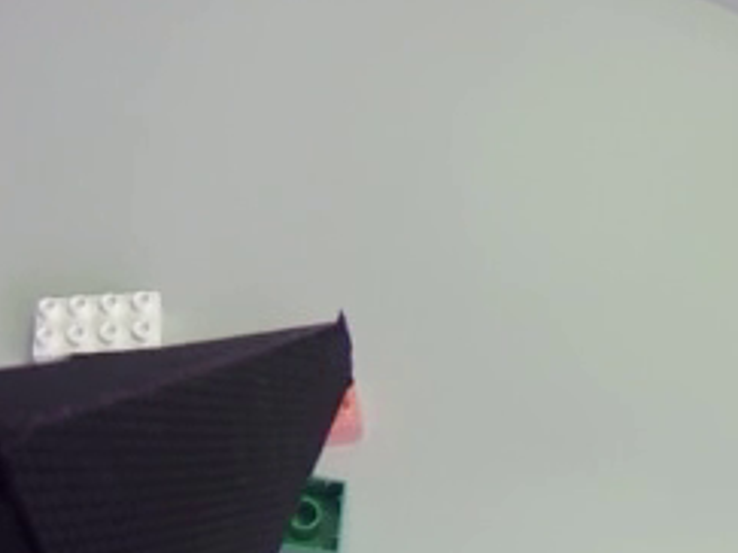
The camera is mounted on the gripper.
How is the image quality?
The image is a bit soft and low in detail, with fairly even lighting.

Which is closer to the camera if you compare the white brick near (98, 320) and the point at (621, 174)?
Closer: the white brick near (98, 320)

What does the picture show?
A dark, ridged gripper finger partly covers a pinkish-red piece and a green brick, with a white studded brick nearby on a plain pale surface.

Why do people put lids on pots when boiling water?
A lid traps heat and steam, so the water boils faster.

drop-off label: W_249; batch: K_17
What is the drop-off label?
W_249

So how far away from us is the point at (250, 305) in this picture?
It's roughly 339 mm from the lens.

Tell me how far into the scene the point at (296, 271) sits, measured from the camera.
It's about 355 mm away.

